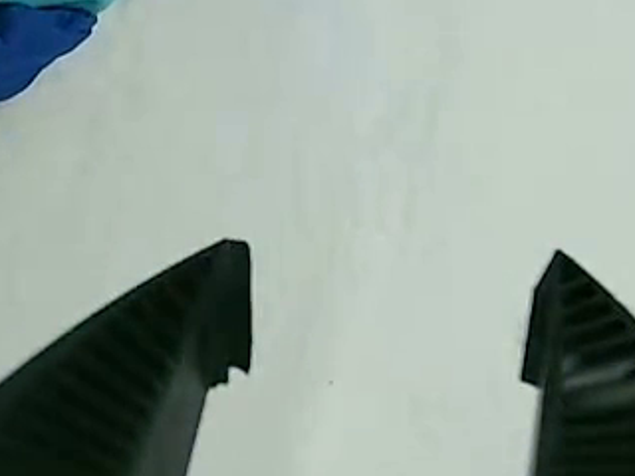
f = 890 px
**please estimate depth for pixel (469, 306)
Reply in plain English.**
318 millimeters.

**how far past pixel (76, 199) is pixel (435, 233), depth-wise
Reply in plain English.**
Estimated 44 millimeters.

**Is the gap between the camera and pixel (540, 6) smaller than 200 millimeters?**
no

